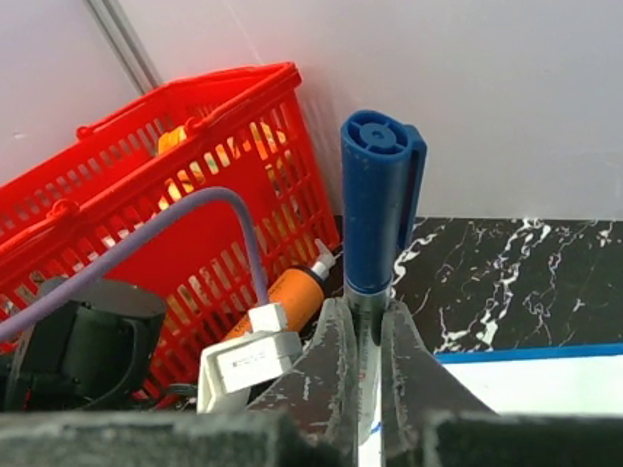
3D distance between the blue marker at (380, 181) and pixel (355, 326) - 2.0 inches
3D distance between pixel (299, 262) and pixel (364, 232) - 23.1 inches
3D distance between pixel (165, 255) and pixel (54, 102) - 13.8 inches
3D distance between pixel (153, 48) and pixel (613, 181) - 25.2 inches
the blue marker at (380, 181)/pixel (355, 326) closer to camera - the blue marker at (380, 181)
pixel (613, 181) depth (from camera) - 21.1 inches
